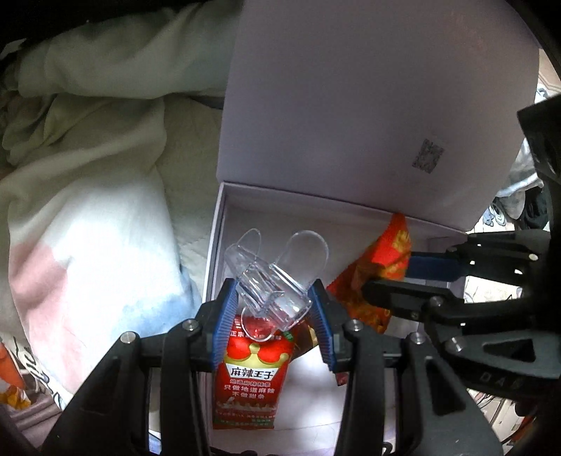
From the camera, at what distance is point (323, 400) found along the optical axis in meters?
0.152

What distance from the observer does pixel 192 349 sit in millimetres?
63

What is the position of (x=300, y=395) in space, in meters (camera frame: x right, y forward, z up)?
(0.021, 0.150, -0.147)

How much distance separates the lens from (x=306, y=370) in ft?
0.514

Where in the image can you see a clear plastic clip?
[277,277]

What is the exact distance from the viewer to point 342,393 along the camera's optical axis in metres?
0.156

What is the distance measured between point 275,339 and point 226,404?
7.4 cm

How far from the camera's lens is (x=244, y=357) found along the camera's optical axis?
0.125 metres

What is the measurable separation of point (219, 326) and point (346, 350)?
49mm

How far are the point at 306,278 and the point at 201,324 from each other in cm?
11.9

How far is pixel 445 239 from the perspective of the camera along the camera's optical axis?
188mm

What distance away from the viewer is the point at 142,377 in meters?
0.050

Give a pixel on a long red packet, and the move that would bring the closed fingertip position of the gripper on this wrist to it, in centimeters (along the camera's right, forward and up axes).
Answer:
(251, 382), offset (-1.9, -0.6, -7.4)

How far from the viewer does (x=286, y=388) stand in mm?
150

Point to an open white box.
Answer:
(217,246)

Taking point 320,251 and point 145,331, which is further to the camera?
point 320,251

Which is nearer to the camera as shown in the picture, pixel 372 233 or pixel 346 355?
pixel 346 355

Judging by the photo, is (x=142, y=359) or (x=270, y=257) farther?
(x=270, y=257)

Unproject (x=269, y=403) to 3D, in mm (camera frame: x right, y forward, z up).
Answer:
(-6, 127, -135)

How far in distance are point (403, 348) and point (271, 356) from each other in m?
0.093
